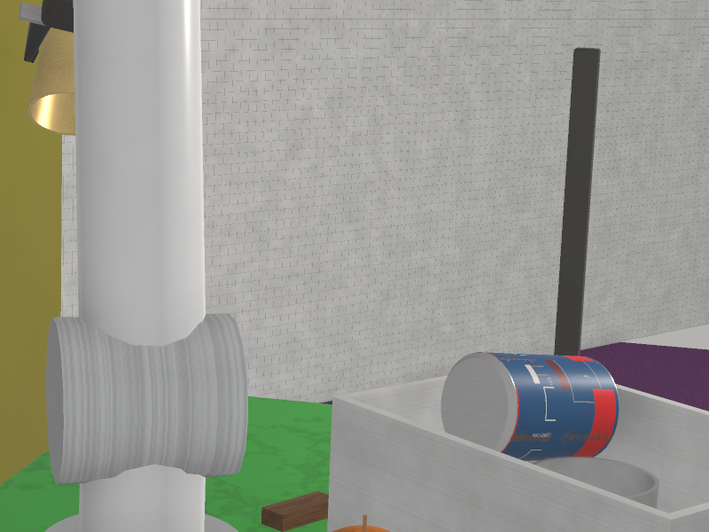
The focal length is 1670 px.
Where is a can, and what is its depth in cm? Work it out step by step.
Location: (532, 404)
Opposite edges: (440, 403), (618, 411)
Size in pixels = sqrt((618 - 440)**2 + (411 - 403)**2) = 178 px
Physical size ~ 12.6 cm
Depth = focal length * physical size / size in pixels = 1670 * 12.6 / 178 = 118.2 cm
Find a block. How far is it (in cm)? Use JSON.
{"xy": [296, 512], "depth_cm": 124.0}
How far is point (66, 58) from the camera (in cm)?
141.3
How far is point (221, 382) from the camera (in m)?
1.050
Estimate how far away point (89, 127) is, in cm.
106.2
